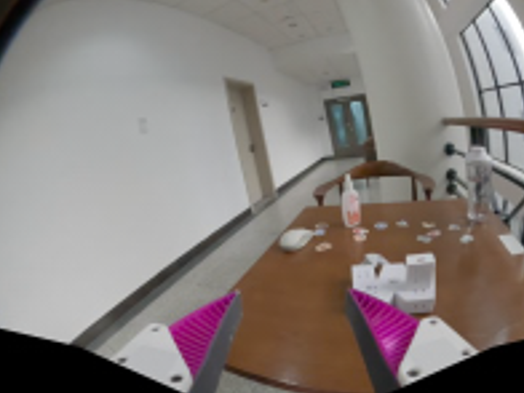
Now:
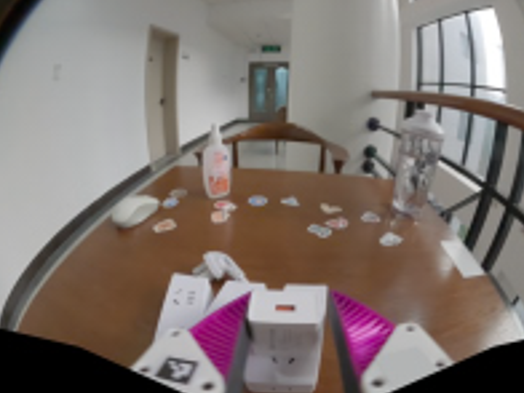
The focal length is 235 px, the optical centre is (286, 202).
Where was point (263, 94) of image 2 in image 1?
[343, 130]
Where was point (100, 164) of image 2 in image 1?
[203, 209]
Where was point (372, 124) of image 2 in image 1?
[449, 149]
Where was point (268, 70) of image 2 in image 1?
[343, 106]
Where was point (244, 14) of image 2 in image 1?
[307, 55]
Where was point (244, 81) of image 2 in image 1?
[323, 119]
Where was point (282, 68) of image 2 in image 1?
[355, 101]
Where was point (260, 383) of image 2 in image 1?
[411, 302]
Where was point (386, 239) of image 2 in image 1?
[463, 238]
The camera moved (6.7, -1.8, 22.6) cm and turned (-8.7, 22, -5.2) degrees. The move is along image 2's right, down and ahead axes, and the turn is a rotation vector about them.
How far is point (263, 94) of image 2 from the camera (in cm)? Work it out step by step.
In image 1: (343, 130)
Lens distortion: too large to triangulate
Estimated depth ≈ 654.0 cm
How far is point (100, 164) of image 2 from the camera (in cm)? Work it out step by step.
In image 1: (203, 209)
Lens distortion: too large to triangulate
Estimated depth ≈ 174.1 cm
